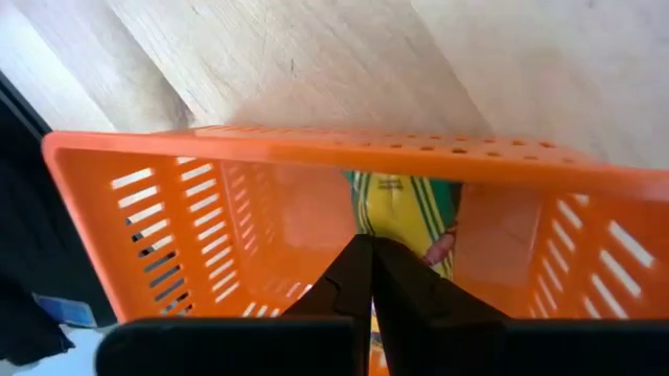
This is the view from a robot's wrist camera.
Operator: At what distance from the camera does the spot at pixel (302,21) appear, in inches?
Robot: The camera is 4.3 in from the spot at pixel (302,21).
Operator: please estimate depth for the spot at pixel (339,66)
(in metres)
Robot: About 0.112 m.
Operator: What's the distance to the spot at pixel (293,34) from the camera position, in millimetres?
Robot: 113 mm or so.
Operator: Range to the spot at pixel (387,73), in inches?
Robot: Approximately 4.2 in.
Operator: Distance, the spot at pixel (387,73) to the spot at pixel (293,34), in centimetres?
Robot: About 3.4 cm.
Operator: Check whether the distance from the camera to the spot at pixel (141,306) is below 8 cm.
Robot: no
